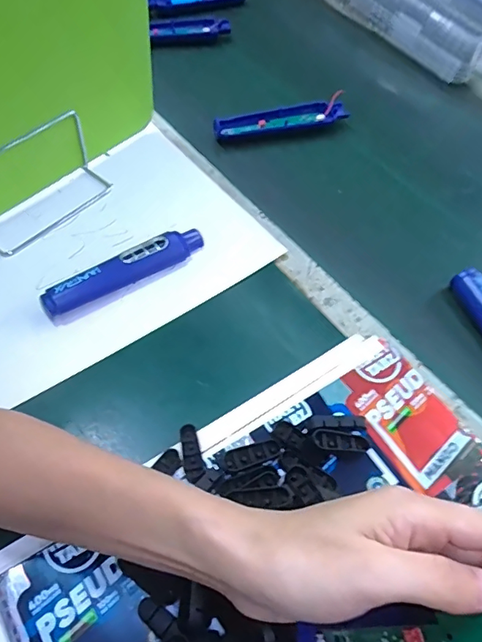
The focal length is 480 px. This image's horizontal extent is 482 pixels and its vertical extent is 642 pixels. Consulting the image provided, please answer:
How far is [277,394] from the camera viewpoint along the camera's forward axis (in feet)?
1.385

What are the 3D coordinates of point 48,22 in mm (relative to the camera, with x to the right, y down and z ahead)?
(-159, -243, 395)

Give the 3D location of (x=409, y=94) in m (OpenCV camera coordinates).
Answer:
(0.262, -0.355, 0.812)

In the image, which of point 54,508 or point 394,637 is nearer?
point 394,637

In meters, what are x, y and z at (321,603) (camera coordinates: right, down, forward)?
(0.033, 0.119, 0.200)

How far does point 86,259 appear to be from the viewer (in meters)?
0.494

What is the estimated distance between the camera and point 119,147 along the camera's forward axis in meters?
0.581

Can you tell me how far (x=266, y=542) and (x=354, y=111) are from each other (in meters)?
0.585

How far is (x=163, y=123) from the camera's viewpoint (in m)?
0.605

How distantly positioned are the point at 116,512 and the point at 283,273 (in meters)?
0.313

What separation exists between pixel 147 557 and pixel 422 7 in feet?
2.646

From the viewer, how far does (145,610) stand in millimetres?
305

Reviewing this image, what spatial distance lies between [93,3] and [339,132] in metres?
0.341

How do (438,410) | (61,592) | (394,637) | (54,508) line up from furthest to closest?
(438,410), (61,592), (54,508), (394,637)

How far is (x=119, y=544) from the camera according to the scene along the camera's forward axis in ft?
0.850

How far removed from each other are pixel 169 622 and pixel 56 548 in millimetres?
94

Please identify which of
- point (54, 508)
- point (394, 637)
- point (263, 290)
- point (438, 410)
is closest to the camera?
point (394, 637)

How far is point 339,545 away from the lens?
0.209 meters

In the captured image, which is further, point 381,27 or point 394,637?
point 381,27

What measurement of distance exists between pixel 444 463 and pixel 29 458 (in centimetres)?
31.3

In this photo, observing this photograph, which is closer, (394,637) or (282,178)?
(394,637)

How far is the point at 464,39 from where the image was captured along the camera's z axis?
0.703 m

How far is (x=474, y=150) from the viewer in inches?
30.70
